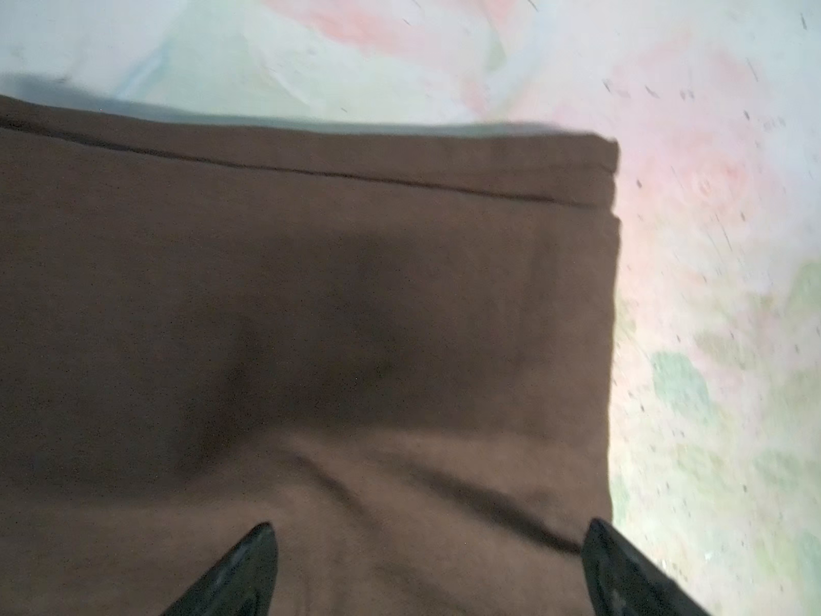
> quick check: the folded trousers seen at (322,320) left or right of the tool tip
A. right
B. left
B
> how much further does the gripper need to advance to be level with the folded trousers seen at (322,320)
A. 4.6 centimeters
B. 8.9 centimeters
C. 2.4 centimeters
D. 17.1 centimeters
B
